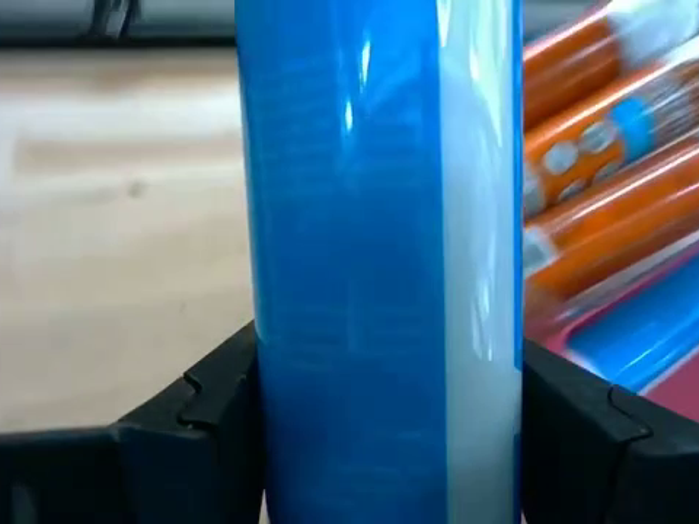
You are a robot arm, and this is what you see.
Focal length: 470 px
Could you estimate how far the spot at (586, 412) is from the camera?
around 0.068 m

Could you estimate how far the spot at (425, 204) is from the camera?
around 0.066 m

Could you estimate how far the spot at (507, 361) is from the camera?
around 0.073 m

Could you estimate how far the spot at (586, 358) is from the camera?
around 0.248 m

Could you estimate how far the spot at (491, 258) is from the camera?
around 0.070 m

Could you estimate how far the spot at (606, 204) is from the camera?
around 0.249 m

